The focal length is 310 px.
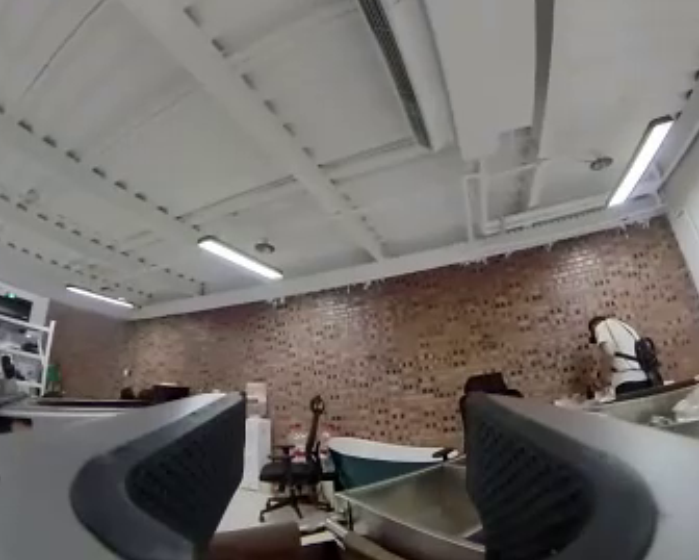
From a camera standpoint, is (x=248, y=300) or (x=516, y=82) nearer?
(x=516, y=82)

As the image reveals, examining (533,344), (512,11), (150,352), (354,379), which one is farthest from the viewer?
(150,352)

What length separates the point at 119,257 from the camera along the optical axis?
3.928 meters

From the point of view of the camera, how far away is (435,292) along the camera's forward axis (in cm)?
367.0

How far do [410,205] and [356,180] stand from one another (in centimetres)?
70.9

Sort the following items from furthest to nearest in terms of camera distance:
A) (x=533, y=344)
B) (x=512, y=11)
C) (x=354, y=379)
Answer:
(x=354, y=379)
(x=533, y=344)
(x=512, y=11)

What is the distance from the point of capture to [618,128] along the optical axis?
2.042 m

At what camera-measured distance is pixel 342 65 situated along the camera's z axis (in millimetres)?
1588

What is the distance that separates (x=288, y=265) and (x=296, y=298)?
0.490 metres

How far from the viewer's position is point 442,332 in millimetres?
3533

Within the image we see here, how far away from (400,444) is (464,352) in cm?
127.3

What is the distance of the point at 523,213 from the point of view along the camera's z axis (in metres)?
2.992

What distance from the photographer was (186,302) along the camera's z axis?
5.245 metres

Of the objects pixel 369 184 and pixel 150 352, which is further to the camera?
pixel 150 352

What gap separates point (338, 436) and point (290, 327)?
5.081ft

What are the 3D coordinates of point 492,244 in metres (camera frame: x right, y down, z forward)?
(1.673, -0.386, 3.473)

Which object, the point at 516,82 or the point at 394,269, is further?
the point at 394,269

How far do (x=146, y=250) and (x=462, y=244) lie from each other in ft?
13.762

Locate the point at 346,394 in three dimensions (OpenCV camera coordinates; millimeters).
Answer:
(-39, 1412, 3825)

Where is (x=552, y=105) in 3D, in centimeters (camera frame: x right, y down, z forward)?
(137.7, -113.5, 167.7)

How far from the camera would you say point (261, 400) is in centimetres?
417.4

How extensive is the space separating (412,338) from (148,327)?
5103mm

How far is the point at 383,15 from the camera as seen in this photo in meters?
1.034
